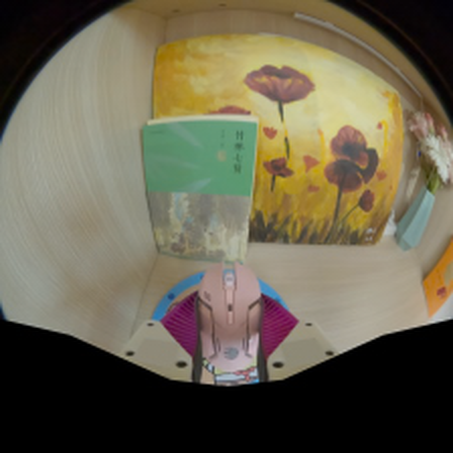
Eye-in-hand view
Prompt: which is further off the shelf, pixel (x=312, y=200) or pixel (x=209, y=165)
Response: It's pixel (x=209, y=165).

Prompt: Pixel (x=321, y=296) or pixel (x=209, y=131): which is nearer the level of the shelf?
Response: It's pixel (x=321, y=296).

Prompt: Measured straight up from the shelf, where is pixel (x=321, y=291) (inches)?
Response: It's 0.0 inches up.

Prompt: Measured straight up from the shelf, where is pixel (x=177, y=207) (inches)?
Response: It's 4.0 inches up.

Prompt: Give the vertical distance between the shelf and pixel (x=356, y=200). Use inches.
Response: Its height is 4.4 inches.

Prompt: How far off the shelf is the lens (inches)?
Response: It's 10.5 inches up.

